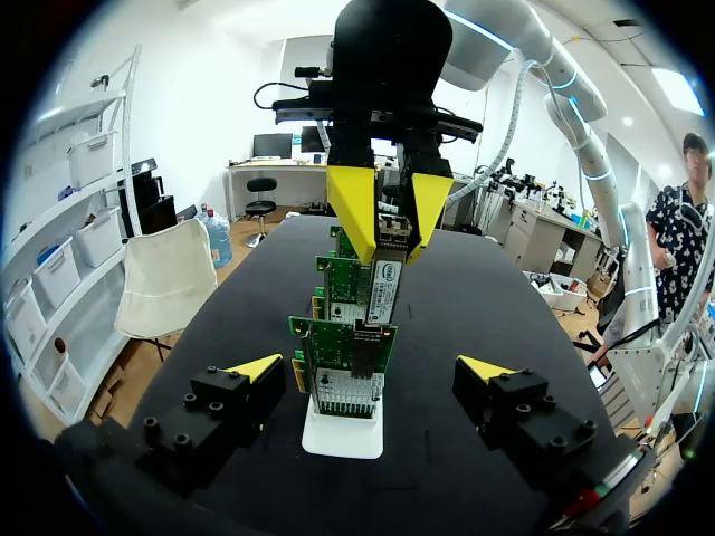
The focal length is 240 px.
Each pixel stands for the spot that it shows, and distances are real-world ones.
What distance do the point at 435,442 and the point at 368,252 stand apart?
0.734 feet

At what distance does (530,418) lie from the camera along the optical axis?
1.94 inches

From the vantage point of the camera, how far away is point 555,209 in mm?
2148

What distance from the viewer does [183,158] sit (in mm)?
1511

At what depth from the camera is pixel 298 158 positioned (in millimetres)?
2729

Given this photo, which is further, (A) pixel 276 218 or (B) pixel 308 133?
(A) pixel 276 218

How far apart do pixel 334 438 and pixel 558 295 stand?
209.2cm

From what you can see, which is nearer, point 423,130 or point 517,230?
point 423,130

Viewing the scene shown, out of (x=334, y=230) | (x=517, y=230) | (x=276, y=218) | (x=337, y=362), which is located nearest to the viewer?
(x=337, y=362)

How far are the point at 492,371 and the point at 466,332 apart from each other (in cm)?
29.2

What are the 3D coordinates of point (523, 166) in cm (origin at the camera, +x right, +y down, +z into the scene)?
(207.3, -142.5, 241.2)

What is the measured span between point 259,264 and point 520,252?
2006mm

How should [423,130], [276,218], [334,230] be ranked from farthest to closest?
[276,218], [334,230], [423,130]

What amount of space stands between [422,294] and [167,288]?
1.20m

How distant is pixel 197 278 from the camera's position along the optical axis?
3.154ft

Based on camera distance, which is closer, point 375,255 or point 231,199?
point 375,255

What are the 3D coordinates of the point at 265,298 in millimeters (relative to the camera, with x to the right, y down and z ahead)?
(-175, 43, 370)

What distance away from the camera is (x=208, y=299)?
34.3cm

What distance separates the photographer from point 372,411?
0.597 feet

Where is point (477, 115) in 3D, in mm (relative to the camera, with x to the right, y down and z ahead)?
(1384, -2004, 2255)

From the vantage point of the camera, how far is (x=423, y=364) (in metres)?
0.29

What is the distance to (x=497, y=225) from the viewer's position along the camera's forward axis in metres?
2.20

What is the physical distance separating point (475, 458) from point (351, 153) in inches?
11.58
